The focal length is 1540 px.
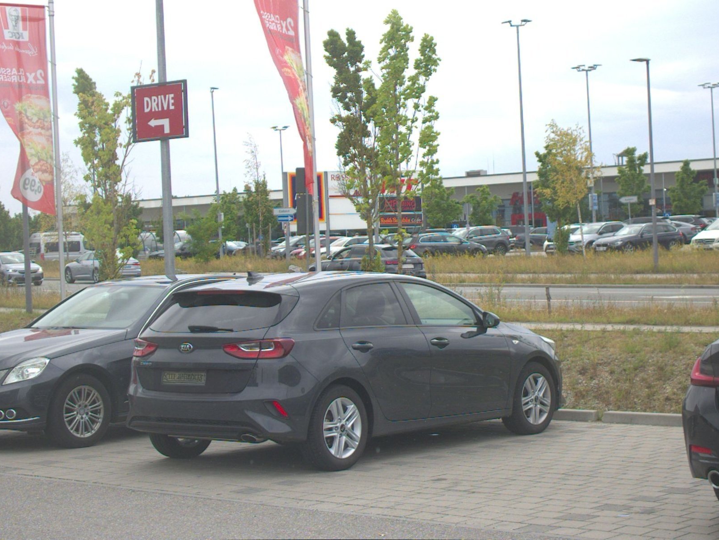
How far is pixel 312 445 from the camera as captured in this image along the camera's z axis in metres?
11.0

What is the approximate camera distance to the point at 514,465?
11674 millimetres

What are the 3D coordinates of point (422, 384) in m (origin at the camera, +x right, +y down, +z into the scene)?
(0.49, 0.88, 11.93)

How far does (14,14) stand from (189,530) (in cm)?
2126

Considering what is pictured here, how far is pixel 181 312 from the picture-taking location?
11807 mm

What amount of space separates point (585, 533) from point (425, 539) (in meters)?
0.89

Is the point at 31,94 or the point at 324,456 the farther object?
the point at 31,94

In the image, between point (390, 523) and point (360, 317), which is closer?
point (390, 523)

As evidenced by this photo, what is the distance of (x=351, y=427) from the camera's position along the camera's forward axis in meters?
11.3

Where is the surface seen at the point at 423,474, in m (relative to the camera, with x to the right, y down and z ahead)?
(0.47, 1.48, 11.23)

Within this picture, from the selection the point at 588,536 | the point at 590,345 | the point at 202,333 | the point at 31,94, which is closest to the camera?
the point at 588,536

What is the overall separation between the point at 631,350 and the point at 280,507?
43.9ft

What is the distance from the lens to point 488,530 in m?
8.96

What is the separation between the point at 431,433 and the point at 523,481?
1384 millimetres

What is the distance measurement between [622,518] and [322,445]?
2.67 metres

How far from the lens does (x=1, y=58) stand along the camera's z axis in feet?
93.1

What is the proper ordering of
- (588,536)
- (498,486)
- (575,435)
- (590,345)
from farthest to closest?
(590,345) → (575,435) → (498,486) → (588,536)

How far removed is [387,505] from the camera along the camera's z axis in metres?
9.79

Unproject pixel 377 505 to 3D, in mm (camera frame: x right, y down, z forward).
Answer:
(117, 1505, 9940)

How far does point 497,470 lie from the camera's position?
11262 millimetres

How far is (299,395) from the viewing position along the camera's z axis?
35.8 feet

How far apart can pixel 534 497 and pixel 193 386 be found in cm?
274
